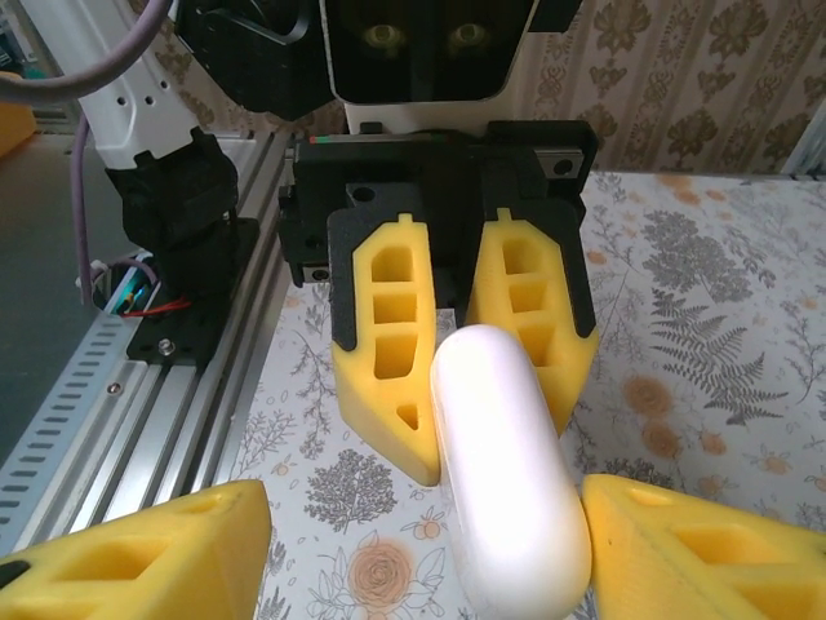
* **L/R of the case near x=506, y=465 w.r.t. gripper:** right
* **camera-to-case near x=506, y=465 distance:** 0.090 meters
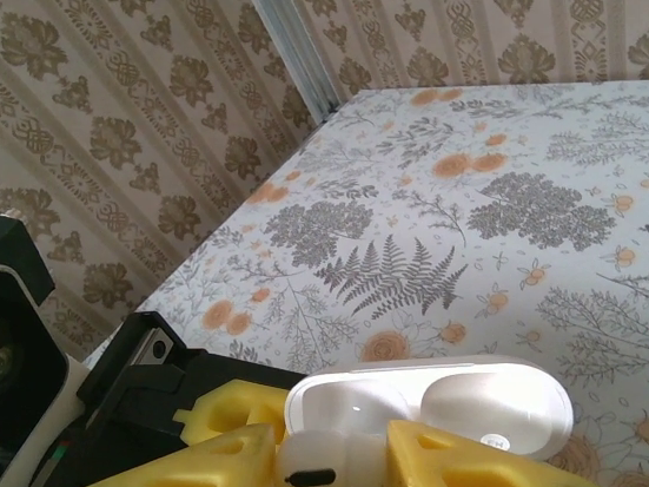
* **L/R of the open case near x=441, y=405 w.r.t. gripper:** right
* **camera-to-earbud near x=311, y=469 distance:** 0.082 meters
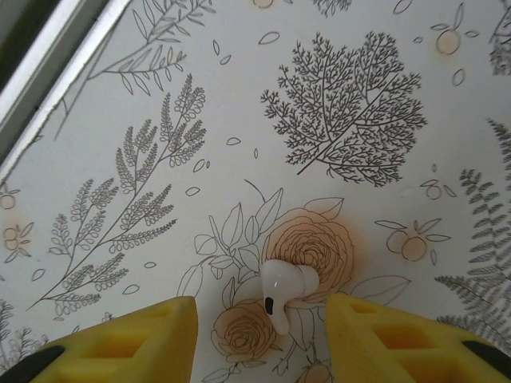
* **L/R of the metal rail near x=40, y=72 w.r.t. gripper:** left
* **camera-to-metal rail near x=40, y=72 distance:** 0.114 meters
